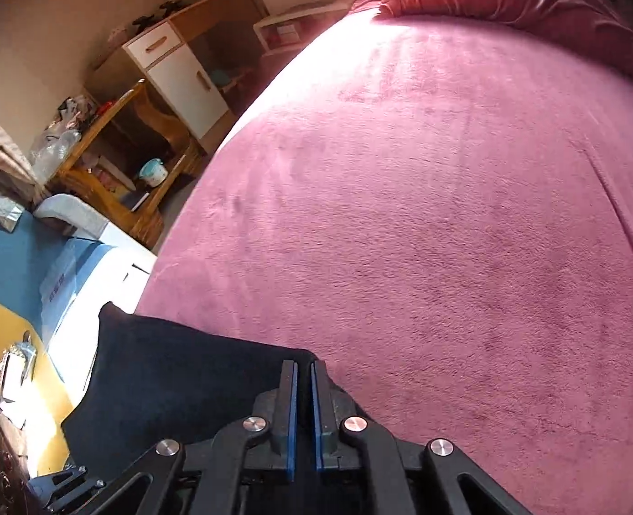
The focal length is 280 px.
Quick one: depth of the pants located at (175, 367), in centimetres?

Estimated at 18.4 cm.

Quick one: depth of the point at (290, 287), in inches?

It's 7.4 in away.

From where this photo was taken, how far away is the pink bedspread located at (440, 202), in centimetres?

About 19.1 cm from the camera.

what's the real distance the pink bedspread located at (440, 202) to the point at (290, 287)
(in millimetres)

Around 126 mm, point to point.

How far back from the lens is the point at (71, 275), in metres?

Close to 0.624 m.

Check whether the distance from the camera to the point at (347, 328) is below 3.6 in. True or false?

false

